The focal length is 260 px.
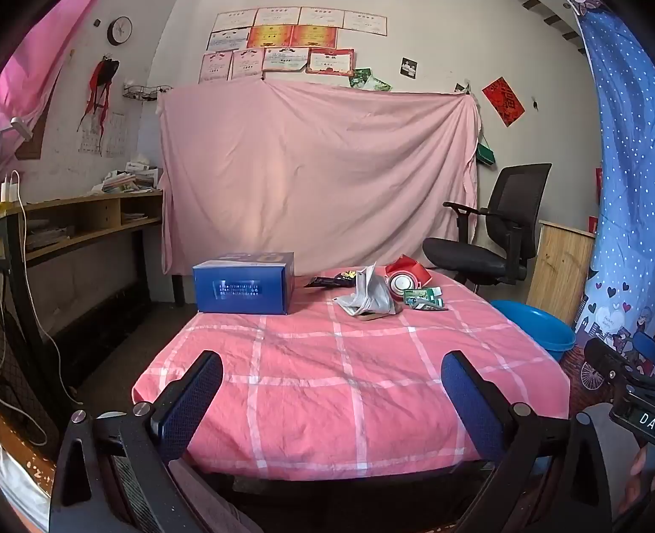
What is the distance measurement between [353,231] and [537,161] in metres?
1.602

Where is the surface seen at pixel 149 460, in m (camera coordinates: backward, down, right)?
(-0.038, 0.046, -0.044)

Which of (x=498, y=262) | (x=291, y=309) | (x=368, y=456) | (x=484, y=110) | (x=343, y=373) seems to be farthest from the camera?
(x=484, y=110)

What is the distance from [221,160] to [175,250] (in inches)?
21.89

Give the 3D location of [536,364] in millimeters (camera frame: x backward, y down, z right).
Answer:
(-252, 131, 288)

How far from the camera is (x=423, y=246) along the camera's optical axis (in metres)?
1.235

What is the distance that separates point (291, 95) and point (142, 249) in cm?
130.0

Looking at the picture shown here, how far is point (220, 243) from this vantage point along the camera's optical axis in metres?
1.357

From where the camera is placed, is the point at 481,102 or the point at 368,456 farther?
the point at 481,102

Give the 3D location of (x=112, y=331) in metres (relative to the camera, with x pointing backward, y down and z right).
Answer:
(-1.032, 0.340, -1.190)

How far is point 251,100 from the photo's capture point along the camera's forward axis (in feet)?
3.915

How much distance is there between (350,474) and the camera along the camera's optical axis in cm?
18.5

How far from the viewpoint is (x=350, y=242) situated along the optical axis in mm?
1432

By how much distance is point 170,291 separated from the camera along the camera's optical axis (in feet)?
4.777

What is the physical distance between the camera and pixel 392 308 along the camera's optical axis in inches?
14.98

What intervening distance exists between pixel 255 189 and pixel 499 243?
1.335m

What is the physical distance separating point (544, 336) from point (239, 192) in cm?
145.8

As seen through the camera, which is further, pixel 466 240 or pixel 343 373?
pixel 466 240

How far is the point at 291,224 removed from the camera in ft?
4.551

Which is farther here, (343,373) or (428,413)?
(343,373)

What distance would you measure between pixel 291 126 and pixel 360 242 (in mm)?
754

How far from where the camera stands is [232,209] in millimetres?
1324

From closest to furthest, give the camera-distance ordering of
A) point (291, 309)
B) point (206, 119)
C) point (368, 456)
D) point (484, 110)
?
point (368, 456)
point (291, 309)
point (206, 119)
point (484, 110)
